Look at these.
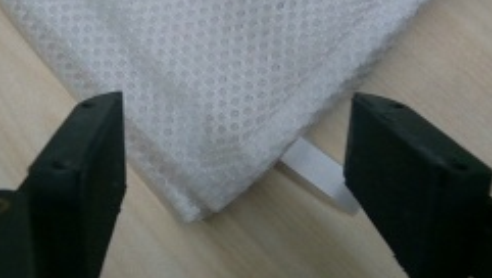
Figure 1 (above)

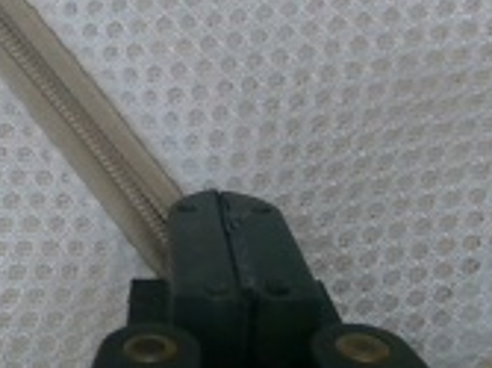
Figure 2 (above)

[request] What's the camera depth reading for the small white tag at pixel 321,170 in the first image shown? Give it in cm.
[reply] 15cm.
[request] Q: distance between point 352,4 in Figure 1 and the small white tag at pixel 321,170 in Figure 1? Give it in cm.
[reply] 6cm.
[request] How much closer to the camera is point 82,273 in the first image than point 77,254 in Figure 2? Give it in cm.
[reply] 4cm.
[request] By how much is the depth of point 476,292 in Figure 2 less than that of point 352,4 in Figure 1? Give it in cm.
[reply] 4cm.
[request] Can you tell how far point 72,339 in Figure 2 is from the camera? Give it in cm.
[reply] 10cm.
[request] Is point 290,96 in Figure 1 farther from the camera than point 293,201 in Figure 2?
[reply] Yep.
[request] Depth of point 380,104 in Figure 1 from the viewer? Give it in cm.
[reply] 10cm.
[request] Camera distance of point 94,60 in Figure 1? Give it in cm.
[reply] 15cm.
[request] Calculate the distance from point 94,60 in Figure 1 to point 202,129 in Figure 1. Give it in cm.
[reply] 5cm.
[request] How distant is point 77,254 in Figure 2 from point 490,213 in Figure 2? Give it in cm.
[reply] 7cm.
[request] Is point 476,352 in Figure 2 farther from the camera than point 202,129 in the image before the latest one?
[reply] Nope.
